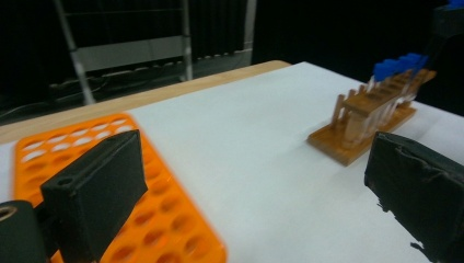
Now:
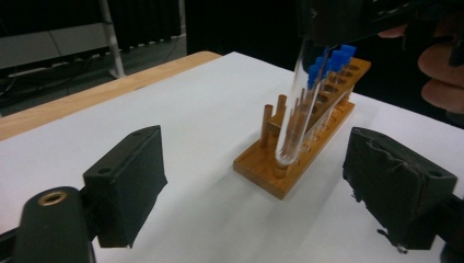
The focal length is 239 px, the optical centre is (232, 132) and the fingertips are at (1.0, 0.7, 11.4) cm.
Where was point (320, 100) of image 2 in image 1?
[384, 93]
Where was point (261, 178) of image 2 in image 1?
[329, 149]
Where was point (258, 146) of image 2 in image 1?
[329, 127]
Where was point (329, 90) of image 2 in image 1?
[393, 88]
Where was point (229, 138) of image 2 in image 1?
[302, 122]
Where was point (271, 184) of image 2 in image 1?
[338, 154]
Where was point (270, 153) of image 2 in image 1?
[338, 134]
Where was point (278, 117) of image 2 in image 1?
[352, 99]
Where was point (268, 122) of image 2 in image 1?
[344, 101]
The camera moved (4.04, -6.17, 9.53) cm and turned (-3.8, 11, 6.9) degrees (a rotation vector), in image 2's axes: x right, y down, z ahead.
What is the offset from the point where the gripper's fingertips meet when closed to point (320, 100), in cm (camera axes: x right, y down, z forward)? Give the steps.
In image 1: (384, 93)
Lens distortion: small
With the camera's turn undone = (384, 93) rotated by (3.8, -11, -6.9) degrees = (322, 67)
Parallax in y = 67 − 100 = -33 px
Pixels from centre = 67 − 132 = -65 px
Depth = (focal length × move down − pixels from centre × move ahead) ÷ parallax = (239 × (-6.17) − (-65) × 9.53) ÷ (-33) = (-1474.63 − (-619.45)) ÷ (-33) = -855.18 ÷ (-33) = 25.9 cm
Right of the camera = (x − centre x) × depth ÷ focal length = (320 − 232) × 25.9 ÷ 239 = 9.5 cm
Down from the camera = (y − centre y) × depth ÷ focal length = (100 − 132) × 25.9 ÷ 239 = -3.5 cm
From the fingertips = (right, down, depth) − fingertips = (9.5, -3.5, 25.9) − (1.0, 0.7, 11.4) = (8.5, -4.2, 14.5) cm
Between the fingers? no
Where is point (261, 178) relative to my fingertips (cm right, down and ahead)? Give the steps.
In image 1: (329, 149)
Lens distortion: small
With the camera's turn undone = (329, 149) rotated by (3.8, -11, -6.9) degrees = (279, 124)
Parallax in y = 124 − 178 = -54 px
Pixels from centre = 124 − 132 = -8 px
Depth = (focal length × move down − pixels from centre × move ahead) ÷ parallax = (239 × (-6.17) − (-8) × 9.53) ÷ (-54) = (-1474.63 − (-76.24)) ÷ (-54) = -1398.39 ÷ (-54) = 25.9 cm
Right of the camera = (x − centre x) × depth ÷ focal length = (261 − 232) × 25.9 ÷ 239 = 3.1 cm
Down from the camera = (y − centre y) × depth ÷ focal length = (178 − 132) × 25.9 ÷ 239 = 5.0 cm
From the fingertips = (right, down, depth) − fingertips = (3.1, 5.0, 25.9) − (1.0, 0.7, 11.4) = (2.1, 4.3, 14.5) cm
Between the fingers? no
